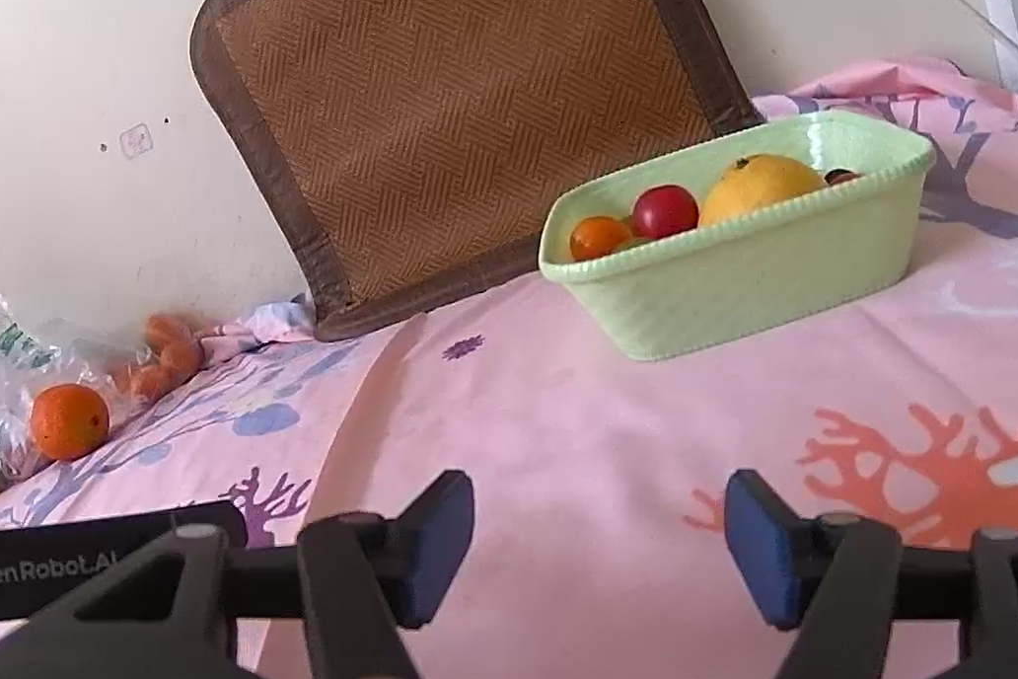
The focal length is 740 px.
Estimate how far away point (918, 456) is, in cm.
19.5
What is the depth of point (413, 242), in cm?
58.1
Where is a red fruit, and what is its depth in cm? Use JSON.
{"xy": [664, 210], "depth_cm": 32.1}
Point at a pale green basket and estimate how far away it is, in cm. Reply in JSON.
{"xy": [807, 255], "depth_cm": 27.6}
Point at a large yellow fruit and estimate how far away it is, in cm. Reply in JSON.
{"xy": [752, 184], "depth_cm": 29.4}
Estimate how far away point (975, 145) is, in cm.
38.1
